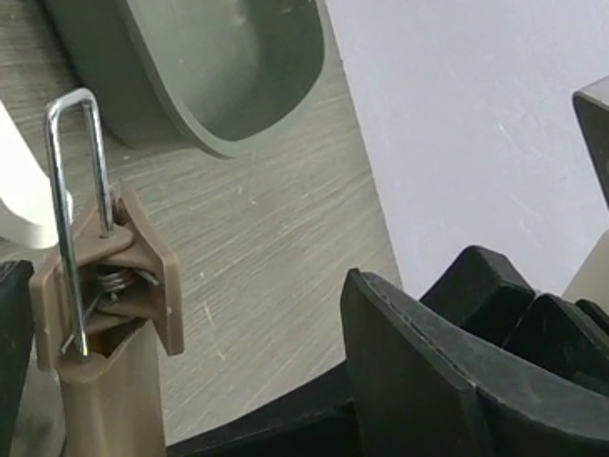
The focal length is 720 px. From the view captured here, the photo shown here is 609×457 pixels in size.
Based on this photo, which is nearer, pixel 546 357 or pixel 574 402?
pixel 574 402

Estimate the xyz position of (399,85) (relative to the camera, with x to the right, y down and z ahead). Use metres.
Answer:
(0.100, -0.156, 0.801)

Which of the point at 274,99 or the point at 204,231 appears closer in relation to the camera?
the point at 204,231

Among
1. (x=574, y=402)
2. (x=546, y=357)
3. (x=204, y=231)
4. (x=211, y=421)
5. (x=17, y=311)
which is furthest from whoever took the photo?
(x=204, y=231)

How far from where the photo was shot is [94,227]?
0.474 ft

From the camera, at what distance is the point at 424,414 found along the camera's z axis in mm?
99

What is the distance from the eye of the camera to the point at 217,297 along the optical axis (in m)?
0.458

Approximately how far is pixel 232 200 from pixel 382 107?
35.8 centimetres

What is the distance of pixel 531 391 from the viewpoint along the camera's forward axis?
0.286 feet

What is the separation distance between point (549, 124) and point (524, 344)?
62.6 centimetres

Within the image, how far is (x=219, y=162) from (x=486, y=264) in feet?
1.073

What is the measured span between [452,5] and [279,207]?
1.121ft

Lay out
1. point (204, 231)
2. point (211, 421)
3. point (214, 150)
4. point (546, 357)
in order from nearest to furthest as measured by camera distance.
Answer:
point (546, 357) → point (214, 150) → point (211, 421) → point (204, 231)

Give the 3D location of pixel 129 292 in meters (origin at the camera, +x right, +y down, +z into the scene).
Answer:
(-0.036, 0.013, 0.144)

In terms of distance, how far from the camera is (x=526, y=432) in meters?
0.071

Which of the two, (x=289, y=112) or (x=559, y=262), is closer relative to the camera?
(x=289, y=112)

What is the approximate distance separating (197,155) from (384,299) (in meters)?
0.359

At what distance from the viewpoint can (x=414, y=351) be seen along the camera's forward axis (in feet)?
0.338

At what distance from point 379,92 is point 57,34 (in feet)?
1.636

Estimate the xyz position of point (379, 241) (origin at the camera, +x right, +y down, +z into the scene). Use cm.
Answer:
(7.4, 1.2, 76.1)

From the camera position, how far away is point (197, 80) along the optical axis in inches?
18.90

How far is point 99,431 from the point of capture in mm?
140

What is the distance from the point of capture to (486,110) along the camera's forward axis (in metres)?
0.780
